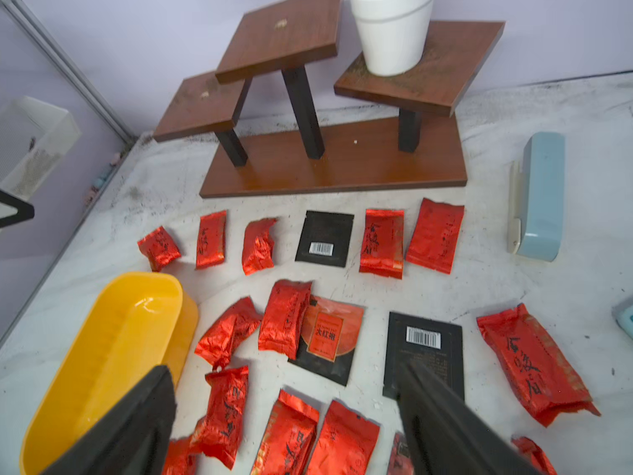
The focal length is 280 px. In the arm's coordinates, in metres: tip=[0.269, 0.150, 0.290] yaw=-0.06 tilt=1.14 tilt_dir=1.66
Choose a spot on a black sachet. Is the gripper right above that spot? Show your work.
Black sachet: pixel (424, 350)
Going straight down, the gripper lands at: (367, 427)
Offset right in the picture ≈ 0.074 m
Offset up in the picture ≈ 0.068 m
Picture right, in the arm's axes = (cos(yaw), sin(yaw)) = (cos(-0.06), sin(-0.06)) = (0.998, -0.060)
Picture up, in the arm's axes = (-sin(yaw), cos(yaw)) = (0.060, 0.998)
Move = offset right * picture right + offset up * picture up = 0.074 * (0.998, -0.060) + 0.068 * (0.060, 0.998) = (0.078, 0.063) m
Target = tip + move = (0.269, 0.150) + (0.078, 0.063) = (0.347, 0.213) m
Distance to move = sqrt(0.078^2 + 0.063^2) = 0.100 m
Lined up (within 0.02 m)? 0.100 >= 0.02, so no
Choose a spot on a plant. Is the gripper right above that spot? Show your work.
Plant: pixel (391, 28)
Going straight down, the gripper lands at: (367, 427)
Offset right in the picture ≈ 0.101 m
Offset up in the picture ≈ 0.311 m
Picture right, in the arm's axes = (cos(yaw), sin(yaw)) = (cos(-0.06), sin(-0.06)) = (0.998, -0.060)
Picture up, in the arm's axes = (-sin(yaw), cos(yaw)) = (0.060, 0.998)
Move = offset right * picture right + offset up * picture up = 0.101 * (0.998, -0.060) + 0.311 * (0.060, 0.998) = (0.119, 0.304) m
Target = tip + move = (0.269, 0.150) + (0.119, 0.304) = (0.388, 0.454) m
Distance to move = sqrt(0.119^2 + 0.304^2) = 0.326 m
Lined up (within 0.02 m)? 0.326 >= 0.02, so no
